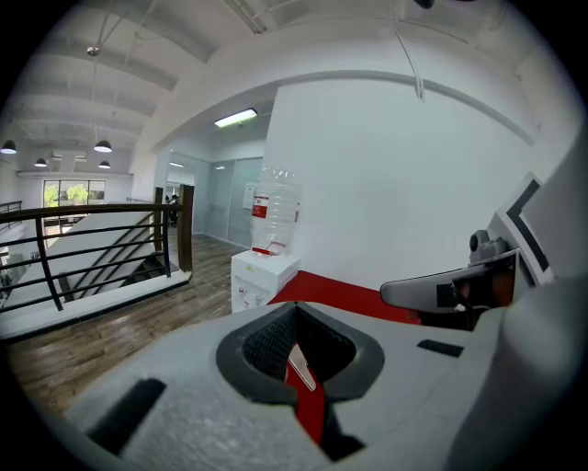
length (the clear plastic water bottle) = 16.7 inches
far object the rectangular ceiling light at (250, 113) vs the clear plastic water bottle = the rectangular ceiling light
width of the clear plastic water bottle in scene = 8.3 inches
